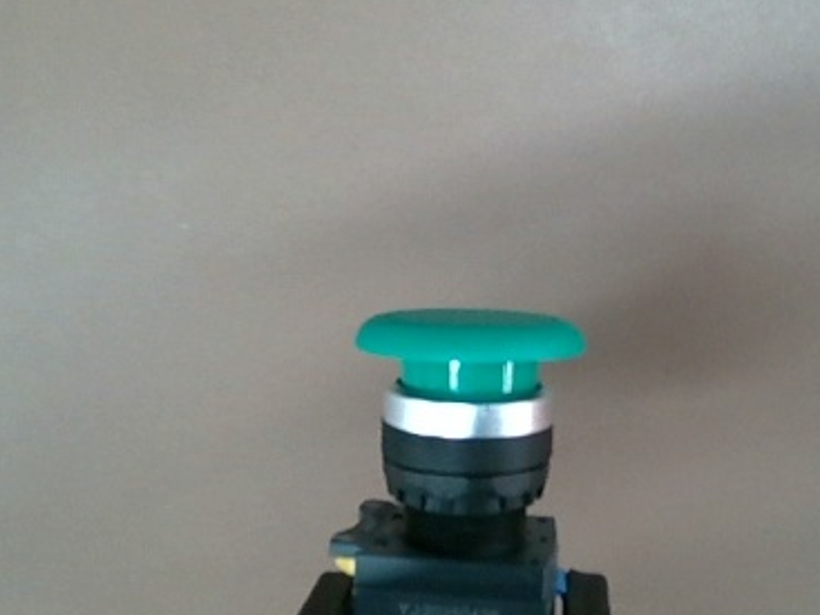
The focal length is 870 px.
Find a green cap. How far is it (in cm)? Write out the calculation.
Position in the image: (463, 354)
Endpoints: (374, 355), (579, 355)
Span in the image = 579 - 374 = 205 px
Physical span ~ 3.7 cm
Depth = focal length * physical span / span in the image = 870 * 3.7 / 205 = 15.7 cm
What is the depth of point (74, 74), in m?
0.427
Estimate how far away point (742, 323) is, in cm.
40.2
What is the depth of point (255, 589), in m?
0.491
